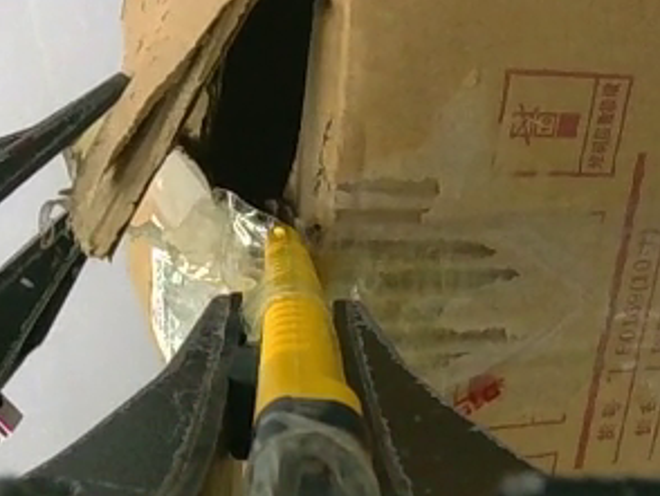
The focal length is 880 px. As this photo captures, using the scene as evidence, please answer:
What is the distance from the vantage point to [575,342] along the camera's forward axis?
0.701ft

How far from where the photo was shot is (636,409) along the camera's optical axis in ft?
0.75

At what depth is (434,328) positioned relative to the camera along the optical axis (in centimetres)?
20.0

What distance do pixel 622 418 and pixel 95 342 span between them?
0.61 meters

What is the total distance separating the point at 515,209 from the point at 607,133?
2.6 cm

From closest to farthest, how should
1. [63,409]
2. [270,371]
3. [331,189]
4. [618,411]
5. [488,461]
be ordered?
[488,461] → [270,371] → [331,189] → [618,411] → [63,409]

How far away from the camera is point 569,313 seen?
0.21 metres

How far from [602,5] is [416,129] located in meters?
0.05

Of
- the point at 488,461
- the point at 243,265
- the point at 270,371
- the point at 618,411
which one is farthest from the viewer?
the point at 618,411

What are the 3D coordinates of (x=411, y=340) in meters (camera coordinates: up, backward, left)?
(-0.020, -0.200, -0.018)

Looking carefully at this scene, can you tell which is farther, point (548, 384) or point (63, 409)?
point (63, 409)

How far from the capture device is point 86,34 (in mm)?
789

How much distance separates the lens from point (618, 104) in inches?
7.45

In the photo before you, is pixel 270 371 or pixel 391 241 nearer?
pixel 270 371

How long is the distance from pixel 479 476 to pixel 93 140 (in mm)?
166

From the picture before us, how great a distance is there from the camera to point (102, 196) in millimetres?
180

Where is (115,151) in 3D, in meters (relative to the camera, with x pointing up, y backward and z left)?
(0.020, -0.181, 0.045)

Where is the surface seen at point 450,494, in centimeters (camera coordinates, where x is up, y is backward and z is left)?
(-2.0, -7.3, -1.0)

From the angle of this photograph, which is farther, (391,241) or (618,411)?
(618,411)

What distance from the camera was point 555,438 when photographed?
0.737 ft

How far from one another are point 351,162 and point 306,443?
9.7cm

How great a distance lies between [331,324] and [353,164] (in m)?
0.06

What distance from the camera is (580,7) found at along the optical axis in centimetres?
17.6
